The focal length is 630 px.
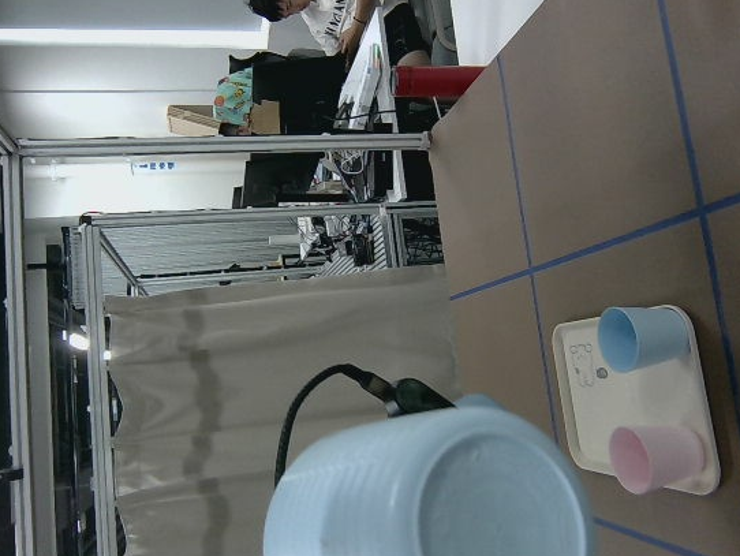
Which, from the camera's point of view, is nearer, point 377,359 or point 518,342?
point 518,342

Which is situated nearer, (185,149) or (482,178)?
(482,178)

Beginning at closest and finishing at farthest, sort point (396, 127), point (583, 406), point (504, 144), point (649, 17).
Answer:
point (649, 17)
point (583, 406)
point (504, 144)
point (396, 127)

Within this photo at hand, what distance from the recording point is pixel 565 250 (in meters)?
0.99

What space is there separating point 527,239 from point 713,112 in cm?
44.5

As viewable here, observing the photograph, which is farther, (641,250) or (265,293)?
(265,293)

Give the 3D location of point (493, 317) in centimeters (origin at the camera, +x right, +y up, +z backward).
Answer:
(24.6, -7.9, -125.7)

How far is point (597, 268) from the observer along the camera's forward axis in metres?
0.91

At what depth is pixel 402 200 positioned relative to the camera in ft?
7.04

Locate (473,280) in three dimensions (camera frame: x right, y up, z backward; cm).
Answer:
(22.0, -0.6, -134.8)

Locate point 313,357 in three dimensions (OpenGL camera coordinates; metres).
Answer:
(-0.177, -0.247, -1.969)

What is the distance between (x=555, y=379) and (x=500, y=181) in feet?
1.25

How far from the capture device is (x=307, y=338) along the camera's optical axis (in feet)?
6.47

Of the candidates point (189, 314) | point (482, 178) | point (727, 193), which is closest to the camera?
point (727, 193)

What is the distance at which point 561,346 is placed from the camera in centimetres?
101.6

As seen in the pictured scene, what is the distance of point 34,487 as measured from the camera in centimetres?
121.7

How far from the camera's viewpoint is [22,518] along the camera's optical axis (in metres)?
1.18

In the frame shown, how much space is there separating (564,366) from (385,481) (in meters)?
0.81

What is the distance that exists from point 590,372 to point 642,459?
21.8cm

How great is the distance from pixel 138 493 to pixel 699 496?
4.929 ft

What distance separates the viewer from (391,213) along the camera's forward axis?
2.13 m

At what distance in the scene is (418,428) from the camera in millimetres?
270

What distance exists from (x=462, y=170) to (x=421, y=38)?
1580 mm
